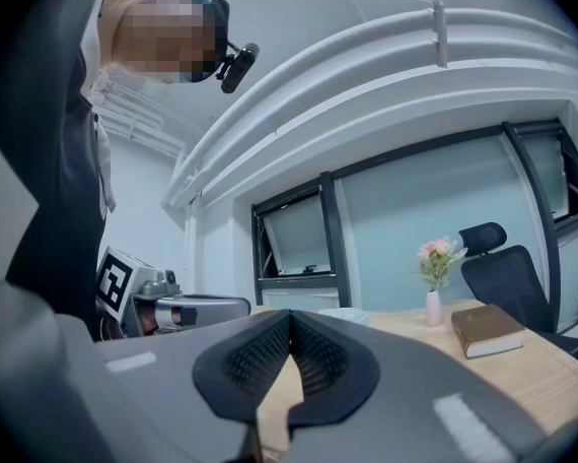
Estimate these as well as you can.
the spot at 396,327-the spot at 253,250 closer to camera:
the spot at 396,327
the spot at 365,319 observed depth:
24 cm
the spot at 167,210 depth (from camera):
187 cm
sensor-to-spot at 224,150 distance:
117 cm
